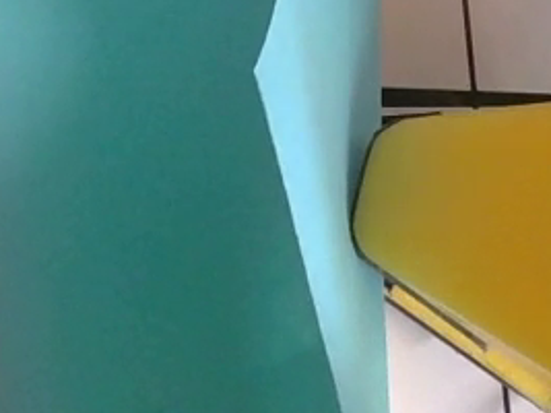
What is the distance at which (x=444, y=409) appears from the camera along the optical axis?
0.581ft

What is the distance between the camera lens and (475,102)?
20.2 cm

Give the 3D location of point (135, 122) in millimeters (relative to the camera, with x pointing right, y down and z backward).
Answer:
(-17, -10, -105)

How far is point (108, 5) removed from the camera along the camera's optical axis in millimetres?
106

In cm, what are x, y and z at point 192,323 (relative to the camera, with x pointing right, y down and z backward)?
(-1.0, 1.5, -10.3)

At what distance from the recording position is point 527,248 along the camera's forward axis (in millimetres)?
78

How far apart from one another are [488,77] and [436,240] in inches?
5.33

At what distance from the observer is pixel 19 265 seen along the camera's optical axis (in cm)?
9.7

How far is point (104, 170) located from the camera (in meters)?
0.104

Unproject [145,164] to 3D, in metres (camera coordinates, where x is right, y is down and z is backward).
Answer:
(-0.016, -0.005, -0.104)

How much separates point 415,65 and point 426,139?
0.095m

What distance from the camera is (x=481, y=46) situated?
0.208 metres

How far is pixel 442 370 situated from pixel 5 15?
0.391 ft

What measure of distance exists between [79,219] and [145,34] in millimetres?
25

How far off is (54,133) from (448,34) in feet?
0.386

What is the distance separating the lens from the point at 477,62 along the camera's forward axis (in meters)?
0.205

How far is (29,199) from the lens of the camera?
0.323ft
